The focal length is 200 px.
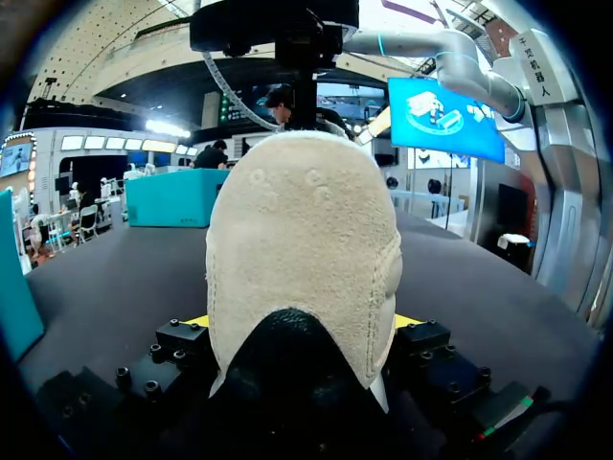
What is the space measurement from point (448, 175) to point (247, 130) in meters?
5.370

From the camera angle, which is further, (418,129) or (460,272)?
(418,129)

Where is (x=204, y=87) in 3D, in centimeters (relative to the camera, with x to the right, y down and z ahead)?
(-302.9, -445.3, 437.4)

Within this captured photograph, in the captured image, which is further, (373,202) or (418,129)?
(418,129)

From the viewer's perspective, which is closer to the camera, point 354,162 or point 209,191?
point 354,162

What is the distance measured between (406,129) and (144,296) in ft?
5.785

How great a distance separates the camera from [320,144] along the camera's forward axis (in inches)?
2.44

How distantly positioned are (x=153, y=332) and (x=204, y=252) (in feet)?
0.615

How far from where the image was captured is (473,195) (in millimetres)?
1326

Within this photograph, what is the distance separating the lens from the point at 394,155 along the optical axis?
15.060ft

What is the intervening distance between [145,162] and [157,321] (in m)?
6.539

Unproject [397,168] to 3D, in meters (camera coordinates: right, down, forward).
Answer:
(2.347, -1.674, 4.522)

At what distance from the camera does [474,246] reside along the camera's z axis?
333 mm

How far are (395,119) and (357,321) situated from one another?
1.753 meters

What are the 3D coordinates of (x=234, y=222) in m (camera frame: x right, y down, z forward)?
(-0.022, -0.004, 0.061)

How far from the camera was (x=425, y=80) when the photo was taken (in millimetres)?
1082

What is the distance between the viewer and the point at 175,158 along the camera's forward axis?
5.206 m

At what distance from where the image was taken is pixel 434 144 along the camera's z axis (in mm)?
1228

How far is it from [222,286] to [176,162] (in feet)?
23.044

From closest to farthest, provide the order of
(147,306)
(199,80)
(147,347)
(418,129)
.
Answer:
(147,347) → (147,306) → (418,129) → (199,80)

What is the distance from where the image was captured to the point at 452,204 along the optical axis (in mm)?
2071

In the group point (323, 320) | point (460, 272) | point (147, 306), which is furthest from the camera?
point (460, 272)

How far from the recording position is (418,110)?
3.993 ft
